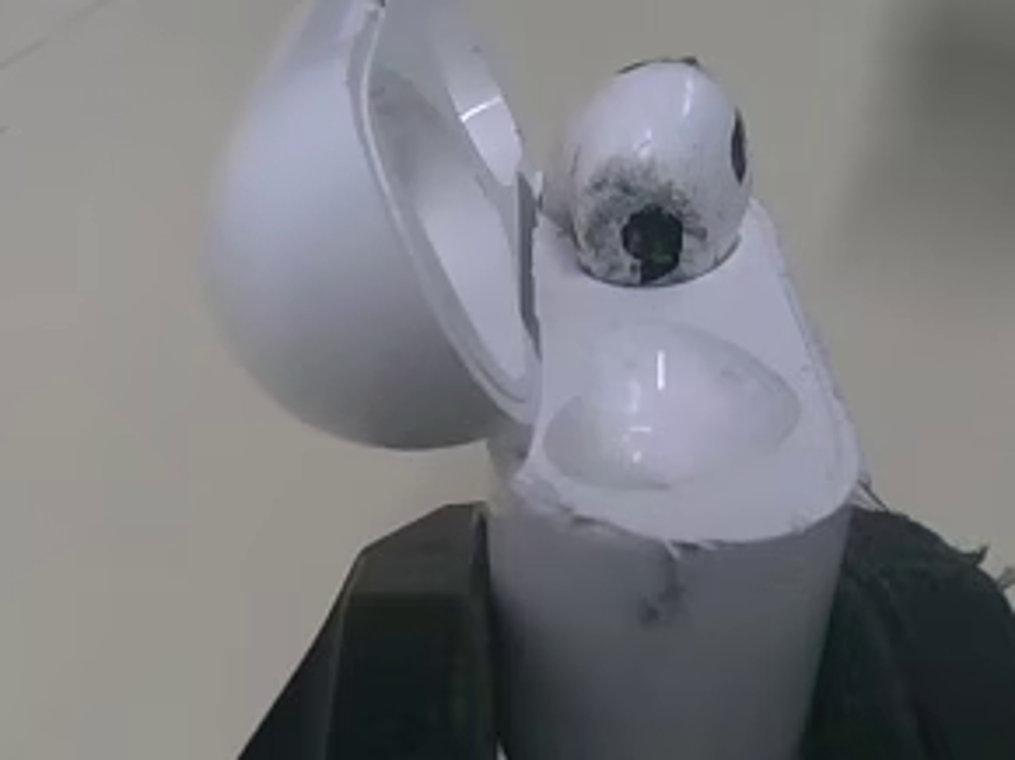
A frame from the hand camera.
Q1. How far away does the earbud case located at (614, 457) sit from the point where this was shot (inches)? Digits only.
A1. 2.9

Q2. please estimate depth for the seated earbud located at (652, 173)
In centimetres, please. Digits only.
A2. 8.1

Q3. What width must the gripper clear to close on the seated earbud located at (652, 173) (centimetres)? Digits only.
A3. 1.2

